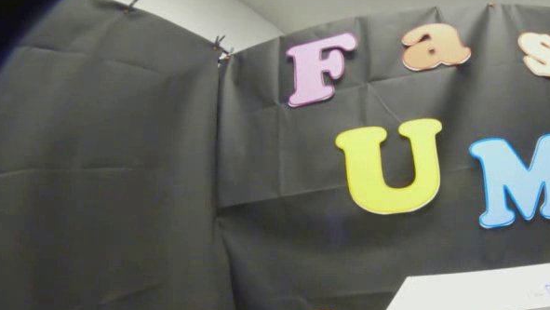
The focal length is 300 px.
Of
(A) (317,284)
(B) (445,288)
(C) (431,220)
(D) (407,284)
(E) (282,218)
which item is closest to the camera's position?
(B) (445,288)

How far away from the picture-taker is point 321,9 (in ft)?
7.245

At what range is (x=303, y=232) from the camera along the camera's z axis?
0.966m

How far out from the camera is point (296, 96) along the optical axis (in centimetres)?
118.1

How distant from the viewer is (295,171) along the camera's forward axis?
1053 millimetres

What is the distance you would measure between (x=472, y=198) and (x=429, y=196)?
14.1 cm

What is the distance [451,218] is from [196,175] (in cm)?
91.7

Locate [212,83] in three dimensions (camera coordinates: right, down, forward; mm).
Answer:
(-319, -390, 1372)

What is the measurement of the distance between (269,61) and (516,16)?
1101 mm

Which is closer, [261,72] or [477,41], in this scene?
[477,41]

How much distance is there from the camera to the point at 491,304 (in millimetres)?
356

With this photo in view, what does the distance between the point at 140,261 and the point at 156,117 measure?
1.873ft

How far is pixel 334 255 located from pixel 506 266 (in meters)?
0.576

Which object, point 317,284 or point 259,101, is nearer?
point 317,284

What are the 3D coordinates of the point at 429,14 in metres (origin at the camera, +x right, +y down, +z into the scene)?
(0.568, -0.756, 1.068)

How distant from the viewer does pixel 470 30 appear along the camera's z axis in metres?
0.940

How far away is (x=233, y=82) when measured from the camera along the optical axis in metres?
1.366

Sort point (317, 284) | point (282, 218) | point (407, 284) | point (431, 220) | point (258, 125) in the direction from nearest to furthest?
point (407, 284) → point (431, 220) → point (317, 284) → point (282, 218) → point (258, 125)

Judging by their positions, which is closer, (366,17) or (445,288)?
(445,288)

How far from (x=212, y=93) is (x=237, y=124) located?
245 mm

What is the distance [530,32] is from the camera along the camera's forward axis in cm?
80.8

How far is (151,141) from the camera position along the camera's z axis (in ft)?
3.401

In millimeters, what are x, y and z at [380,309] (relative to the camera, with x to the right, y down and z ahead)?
(310, 560, 783)
